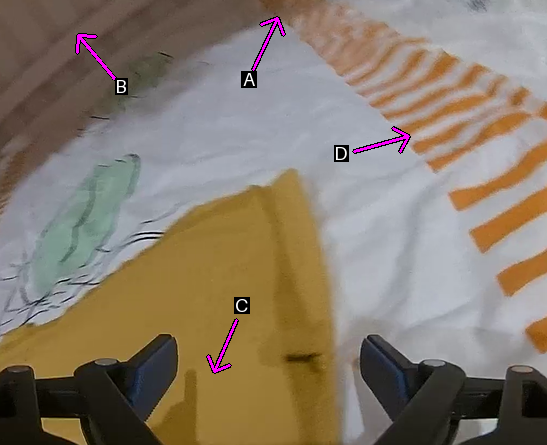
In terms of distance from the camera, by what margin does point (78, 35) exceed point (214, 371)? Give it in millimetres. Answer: 793 mm.
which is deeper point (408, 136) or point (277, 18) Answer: Point (277, 18).
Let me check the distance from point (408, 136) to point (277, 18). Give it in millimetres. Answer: 595 mm.
